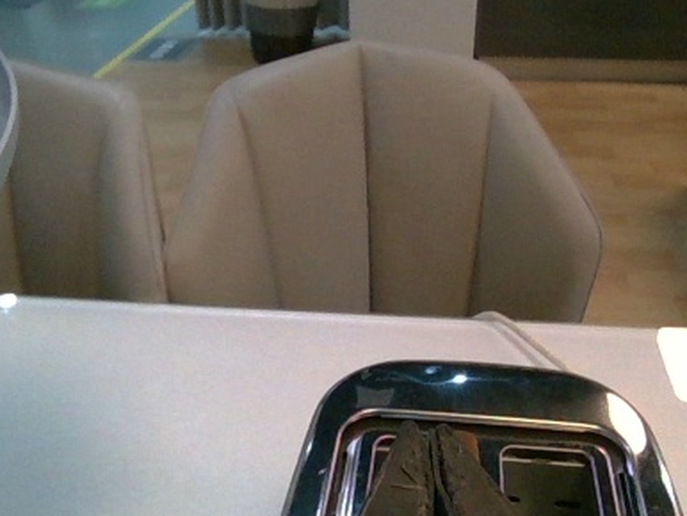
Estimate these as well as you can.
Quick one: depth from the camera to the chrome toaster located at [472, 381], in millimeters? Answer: 318 millimeters
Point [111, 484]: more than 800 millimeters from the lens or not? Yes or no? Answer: no
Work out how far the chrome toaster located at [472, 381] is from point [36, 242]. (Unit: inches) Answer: 27.1 inches
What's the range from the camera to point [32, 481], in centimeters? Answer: 52.4 centimeters
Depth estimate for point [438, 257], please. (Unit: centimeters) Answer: 87.5 centimeters
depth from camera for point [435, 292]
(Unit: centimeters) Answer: 89.1 centimeters
